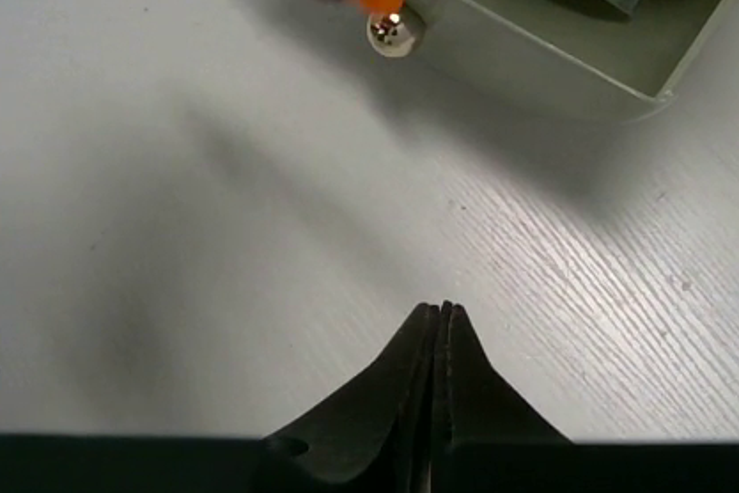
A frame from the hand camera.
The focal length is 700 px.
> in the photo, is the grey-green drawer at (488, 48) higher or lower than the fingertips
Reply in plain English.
The grey-green drawer at (488, 48) is higher in the photo.
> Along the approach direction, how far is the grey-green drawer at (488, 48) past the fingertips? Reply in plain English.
Ignoring sideways offset, the grey-green drawer at (488, 48) is ahead of the fingertips along the gripper's pointing direction by 140mm.
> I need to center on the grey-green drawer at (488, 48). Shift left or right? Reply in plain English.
In this image, the grey-green drawer at (488, 48) sits on the gripper's right.
